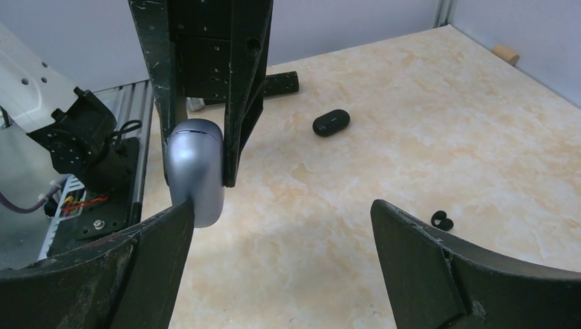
How far away from the viewer does the spot at pixel (408, 207) sit? 0.389m.
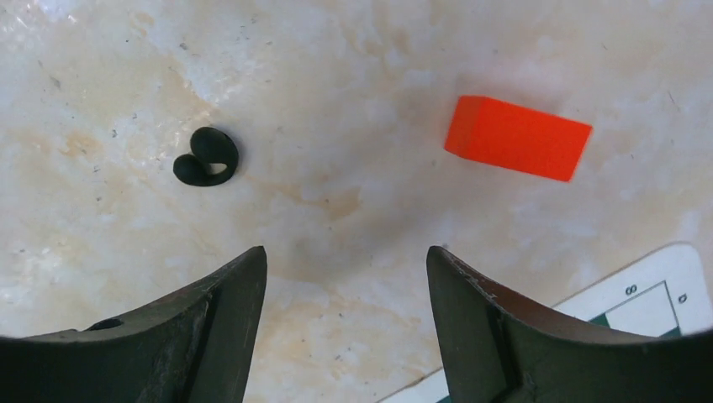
How far away from the viewer does the spot at pixel (614, 221) sit? 0.189m.
